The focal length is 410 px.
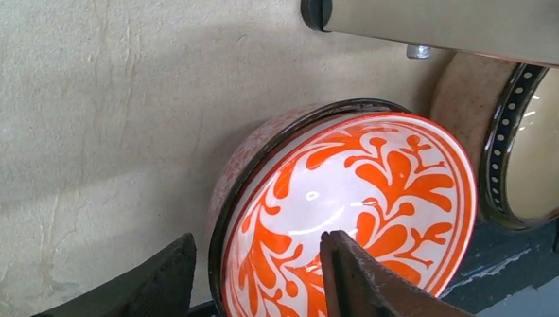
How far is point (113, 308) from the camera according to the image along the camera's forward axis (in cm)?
8.1

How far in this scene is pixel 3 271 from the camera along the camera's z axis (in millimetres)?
168

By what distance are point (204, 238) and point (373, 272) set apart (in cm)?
12.4

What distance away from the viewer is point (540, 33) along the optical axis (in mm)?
101

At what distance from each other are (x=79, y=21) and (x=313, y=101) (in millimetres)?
110

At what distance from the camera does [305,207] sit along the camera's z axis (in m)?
0.185

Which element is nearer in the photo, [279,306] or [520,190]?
[279,306]

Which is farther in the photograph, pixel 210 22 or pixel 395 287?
pixel 210 22

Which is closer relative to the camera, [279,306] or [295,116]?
[295,116]

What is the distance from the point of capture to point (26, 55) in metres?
0.146

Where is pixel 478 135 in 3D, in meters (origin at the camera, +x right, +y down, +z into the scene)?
(0.093, -0.011, 0.187)

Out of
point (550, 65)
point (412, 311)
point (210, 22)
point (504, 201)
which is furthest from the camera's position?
point (504, 201)

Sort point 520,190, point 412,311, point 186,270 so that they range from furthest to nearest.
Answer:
1. point 520,190
2. point 186,270
3. point 412,311

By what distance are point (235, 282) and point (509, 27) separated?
0.389 ft

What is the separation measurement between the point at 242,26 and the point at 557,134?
20.5 cm

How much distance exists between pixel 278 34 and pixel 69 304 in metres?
0.142

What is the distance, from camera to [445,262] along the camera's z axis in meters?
0.181

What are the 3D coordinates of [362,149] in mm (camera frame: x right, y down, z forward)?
(36, -4, 175)

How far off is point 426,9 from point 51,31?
0.130 m

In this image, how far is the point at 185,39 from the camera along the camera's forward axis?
0.555 feet

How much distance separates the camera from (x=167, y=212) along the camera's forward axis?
0.193 metres

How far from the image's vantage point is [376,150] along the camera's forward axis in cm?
17.4

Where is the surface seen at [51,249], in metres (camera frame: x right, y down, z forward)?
(-0.098, 0.039, 0.174)
